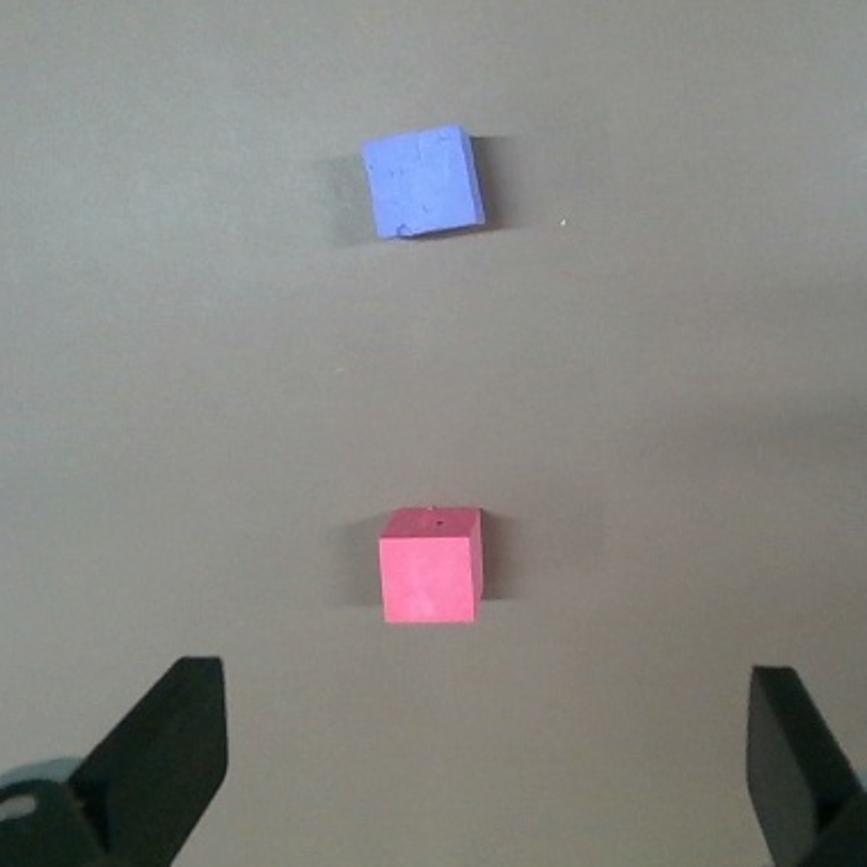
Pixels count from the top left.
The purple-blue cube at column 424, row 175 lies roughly 16.4 in from the fingertips.
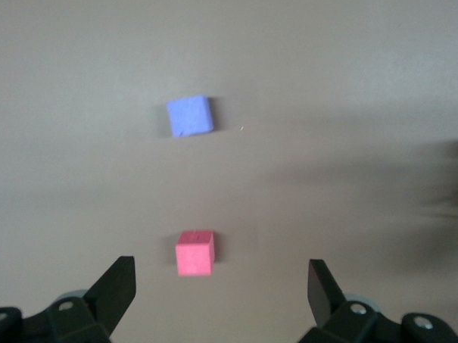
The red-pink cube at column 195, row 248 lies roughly 14.6 in from the fingertips.
